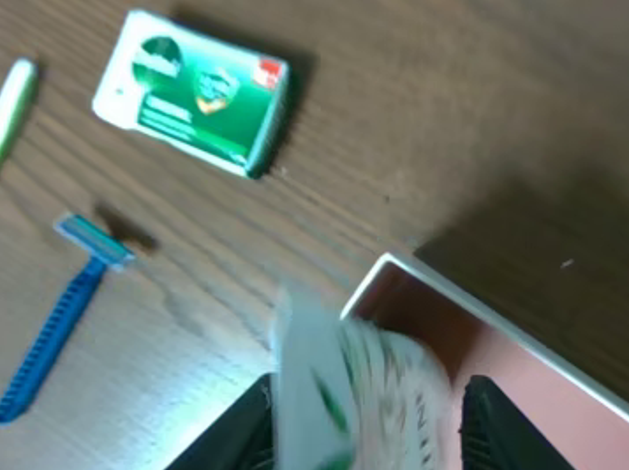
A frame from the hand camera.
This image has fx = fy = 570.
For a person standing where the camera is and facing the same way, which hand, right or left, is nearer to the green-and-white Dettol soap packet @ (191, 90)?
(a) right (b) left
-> (b)
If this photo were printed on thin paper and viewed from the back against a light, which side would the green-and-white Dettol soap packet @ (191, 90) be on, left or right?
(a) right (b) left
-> (a)
